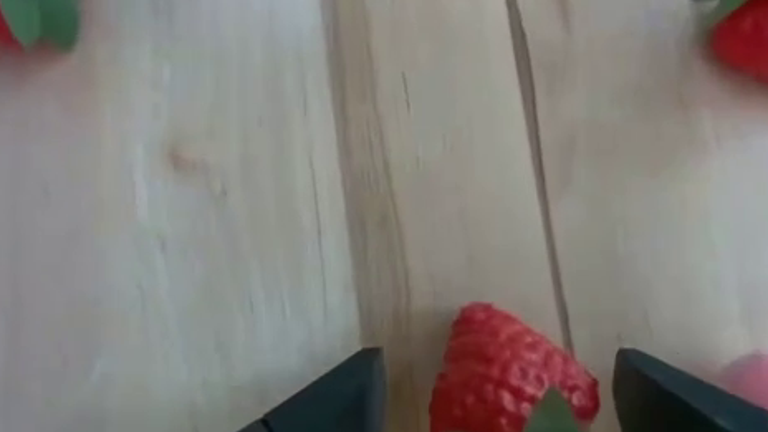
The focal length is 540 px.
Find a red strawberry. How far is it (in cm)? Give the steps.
Location: (504, 363)
Opposite edges: (429, 410), (559, 349)
Size in the image = sqrt((559 - 429)^2 + (410 - 349)^2) = 144 px
True size ≈ 2.7 cm
Depth = focal length * true size / size in the image = 540 * 2.7 / 144 = 10.1 cm
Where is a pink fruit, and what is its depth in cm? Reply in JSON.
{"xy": [765, 379], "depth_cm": 11.0}
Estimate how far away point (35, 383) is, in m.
0.109
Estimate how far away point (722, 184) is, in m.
0.128
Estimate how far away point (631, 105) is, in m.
0.128
